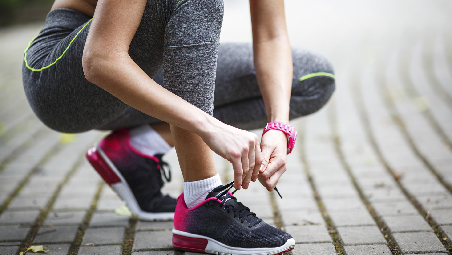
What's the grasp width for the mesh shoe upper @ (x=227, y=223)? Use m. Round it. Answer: About 0.09 meters.
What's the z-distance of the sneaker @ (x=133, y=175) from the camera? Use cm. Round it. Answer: About 142 centimeters.
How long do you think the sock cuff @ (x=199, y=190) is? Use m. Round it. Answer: About 0.08 meters.
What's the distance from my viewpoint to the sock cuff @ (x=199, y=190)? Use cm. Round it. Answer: About 123 centimeters.
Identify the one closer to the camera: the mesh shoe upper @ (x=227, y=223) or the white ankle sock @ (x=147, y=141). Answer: The mesh shoe upper.
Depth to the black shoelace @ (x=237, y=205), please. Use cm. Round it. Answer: About 124 centimeters.
